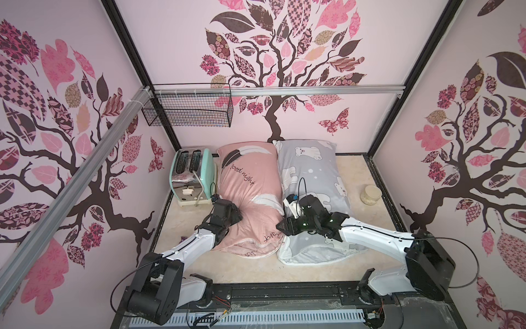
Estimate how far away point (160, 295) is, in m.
0.412
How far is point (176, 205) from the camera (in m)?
1.002
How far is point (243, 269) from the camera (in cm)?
82.1
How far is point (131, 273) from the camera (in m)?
0.411
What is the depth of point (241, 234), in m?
0.843
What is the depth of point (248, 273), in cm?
81.0
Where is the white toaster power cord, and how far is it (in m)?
(200, 195), 0.940 m
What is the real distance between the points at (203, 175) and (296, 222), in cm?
47.2
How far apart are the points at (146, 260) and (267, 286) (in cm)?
50.7
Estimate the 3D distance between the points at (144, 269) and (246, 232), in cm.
44.7
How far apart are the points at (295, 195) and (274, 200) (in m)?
0.127
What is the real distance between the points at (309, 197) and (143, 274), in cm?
50.1
